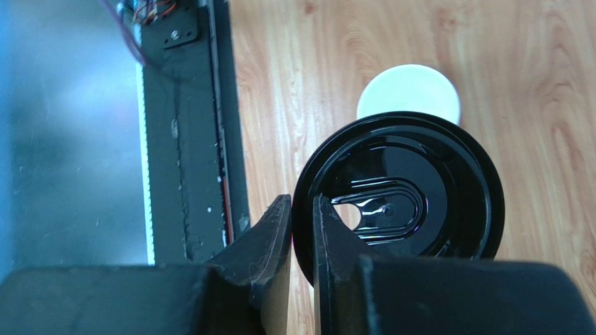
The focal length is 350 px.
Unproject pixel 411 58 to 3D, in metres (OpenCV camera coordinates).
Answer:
(0.133, -0.129, 0.404)

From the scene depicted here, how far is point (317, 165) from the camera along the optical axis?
0.145 m

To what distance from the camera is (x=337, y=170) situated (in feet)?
0.500

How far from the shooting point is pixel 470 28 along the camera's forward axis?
0.384 m

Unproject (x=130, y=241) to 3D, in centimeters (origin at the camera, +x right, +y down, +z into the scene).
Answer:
(-24.9, 10.9, 51.3)

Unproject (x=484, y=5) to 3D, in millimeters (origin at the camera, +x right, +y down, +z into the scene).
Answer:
(209, -182, 381)

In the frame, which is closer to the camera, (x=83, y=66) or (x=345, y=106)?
(x=345, y=106)

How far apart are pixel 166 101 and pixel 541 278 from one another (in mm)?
535

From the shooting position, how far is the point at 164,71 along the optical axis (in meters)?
0.516

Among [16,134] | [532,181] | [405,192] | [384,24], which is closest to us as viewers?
[405,192]

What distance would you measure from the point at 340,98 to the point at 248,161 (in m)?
0.147

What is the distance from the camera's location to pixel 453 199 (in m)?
0.150

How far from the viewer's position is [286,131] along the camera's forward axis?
449mm

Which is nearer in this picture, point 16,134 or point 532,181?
point 532,181

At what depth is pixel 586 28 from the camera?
13.67 inches

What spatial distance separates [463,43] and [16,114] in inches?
29.03

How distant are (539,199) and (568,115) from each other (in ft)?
0.296

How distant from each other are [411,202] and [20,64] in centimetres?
76.3

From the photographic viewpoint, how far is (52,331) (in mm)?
31

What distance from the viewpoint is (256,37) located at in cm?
47.5

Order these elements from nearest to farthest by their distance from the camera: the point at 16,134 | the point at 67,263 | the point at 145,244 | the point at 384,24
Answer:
the point at 384,24 → the point at 145,244 → the point at 67,263 → the point at 16,134

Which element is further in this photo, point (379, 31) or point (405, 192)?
point (379, 31)

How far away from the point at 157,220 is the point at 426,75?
1.317 feet
